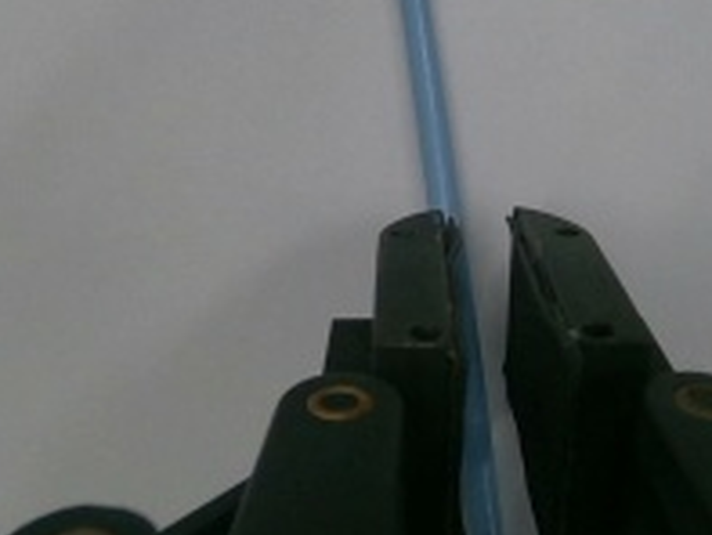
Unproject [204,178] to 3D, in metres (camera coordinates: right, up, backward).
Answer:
(-0.022, 0.013, -0.117)

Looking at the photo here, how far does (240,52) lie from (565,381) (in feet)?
0.244

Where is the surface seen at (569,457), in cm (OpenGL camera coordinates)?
(2.0, -1.8, -7.4)

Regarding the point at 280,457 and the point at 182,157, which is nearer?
the point at 280,457

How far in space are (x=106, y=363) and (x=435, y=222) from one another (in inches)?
2.08

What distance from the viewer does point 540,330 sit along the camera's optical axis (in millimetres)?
79

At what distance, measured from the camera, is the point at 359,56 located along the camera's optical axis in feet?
0.388

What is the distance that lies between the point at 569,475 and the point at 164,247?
67 millimetres

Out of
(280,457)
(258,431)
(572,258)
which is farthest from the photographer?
(258,431)

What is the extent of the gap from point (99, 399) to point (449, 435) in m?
0.059

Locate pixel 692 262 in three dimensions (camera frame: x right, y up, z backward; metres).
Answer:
(0.047, 0.001, -0.108)

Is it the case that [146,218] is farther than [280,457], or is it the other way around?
[146,218]

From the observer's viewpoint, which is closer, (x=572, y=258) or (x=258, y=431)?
(x=572, y=258)

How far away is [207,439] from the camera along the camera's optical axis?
110 mm

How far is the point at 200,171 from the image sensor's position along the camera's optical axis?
4.62 inches

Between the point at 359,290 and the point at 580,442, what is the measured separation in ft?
0.149

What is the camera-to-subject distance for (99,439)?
0.111 metres

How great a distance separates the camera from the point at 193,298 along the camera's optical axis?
11.4cm

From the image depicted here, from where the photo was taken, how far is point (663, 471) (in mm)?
63

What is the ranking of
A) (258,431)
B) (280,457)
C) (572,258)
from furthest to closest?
(258,431)
(572,258)
(280,457)

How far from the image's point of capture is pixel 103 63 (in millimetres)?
122

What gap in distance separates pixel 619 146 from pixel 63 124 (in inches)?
3.28

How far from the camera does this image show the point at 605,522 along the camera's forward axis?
7.5 cm
